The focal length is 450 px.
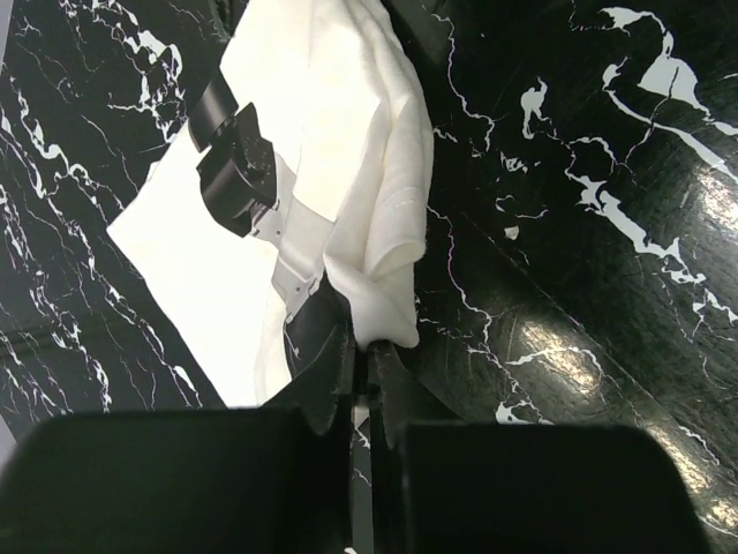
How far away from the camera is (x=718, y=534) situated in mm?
29

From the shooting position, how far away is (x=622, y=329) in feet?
0.611

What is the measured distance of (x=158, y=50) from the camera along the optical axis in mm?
301

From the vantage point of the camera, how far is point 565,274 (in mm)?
194

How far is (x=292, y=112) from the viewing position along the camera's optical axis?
225 mm

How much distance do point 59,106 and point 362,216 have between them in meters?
0.373

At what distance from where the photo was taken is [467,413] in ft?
0.263

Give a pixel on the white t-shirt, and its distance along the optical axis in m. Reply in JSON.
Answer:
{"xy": [369, 173], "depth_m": 0.149}

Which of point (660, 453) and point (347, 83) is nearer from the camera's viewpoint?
point (660, 453)

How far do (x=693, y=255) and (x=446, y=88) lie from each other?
0.406ft

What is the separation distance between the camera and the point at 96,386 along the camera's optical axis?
42.5 centimetres

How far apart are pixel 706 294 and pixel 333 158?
15.3 centimetres

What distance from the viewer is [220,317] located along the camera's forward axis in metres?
0.271

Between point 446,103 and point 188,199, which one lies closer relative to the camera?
point 446,103

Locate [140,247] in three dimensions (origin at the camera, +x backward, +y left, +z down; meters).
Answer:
(-0.296, 0.153, -0.022)

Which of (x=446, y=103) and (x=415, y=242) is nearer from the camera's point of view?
(x=415, y=242)

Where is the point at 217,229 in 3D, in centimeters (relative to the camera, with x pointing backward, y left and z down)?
(-25.8, 8.8, -3.0)

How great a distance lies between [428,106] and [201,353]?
20.6cm
